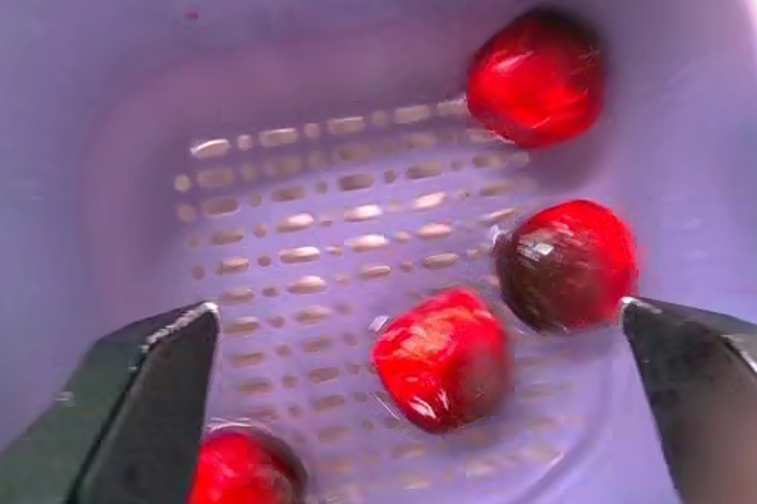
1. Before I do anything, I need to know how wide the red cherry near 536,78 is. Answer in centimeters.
I'd estimate 3.0 centimeters.
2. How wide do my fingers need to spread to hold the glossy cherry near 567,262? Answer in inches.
About 1.3 inches across.
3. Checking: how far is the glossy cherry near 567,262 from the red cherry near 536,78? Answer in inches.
About 1.6 inches apart.
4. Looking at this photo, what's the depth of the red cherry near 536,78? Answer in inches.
5.2 inches.
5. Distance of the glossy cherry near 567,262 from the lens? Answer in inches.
About 5.3 inches.
